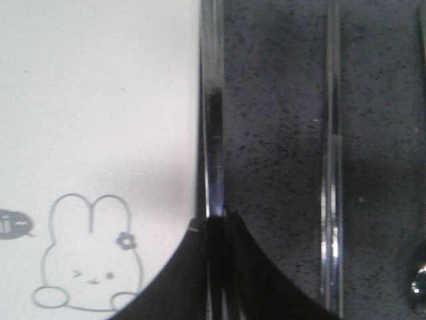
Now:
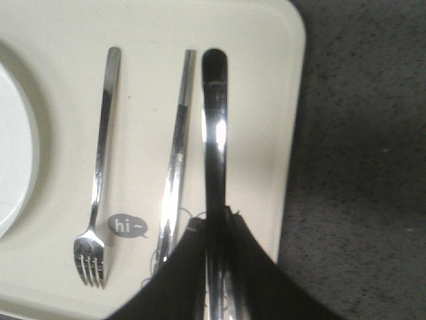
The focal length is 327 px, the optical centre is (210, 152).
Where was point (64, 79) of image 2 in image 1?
out of view
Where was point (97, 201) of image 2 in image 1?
out of view
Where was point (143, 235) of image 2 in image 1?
[28, 233]
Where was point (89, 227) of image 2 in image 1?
out of view
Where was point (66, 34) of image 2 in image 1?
out of view
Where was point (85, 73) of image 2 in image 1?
out of view
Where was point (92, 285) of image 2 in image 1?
out of view
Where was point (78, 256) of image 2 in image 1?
out of view
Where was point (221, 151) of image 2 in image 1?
moved
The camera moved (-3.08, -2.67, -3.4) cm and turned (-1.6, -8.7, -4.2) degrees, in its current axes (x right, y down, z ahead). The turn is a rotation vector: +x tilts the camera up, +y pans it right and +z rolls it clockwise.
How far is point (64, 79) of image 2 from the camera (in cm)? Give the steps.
Match in image 1: out of view, so can't triangulate
Depth by eye ≈ 25.4 cm
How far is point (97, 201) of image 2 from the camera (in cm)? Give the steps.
Match in image 1: out of view, so can't triangulate
Depth by eye ≈ 25.3 cm
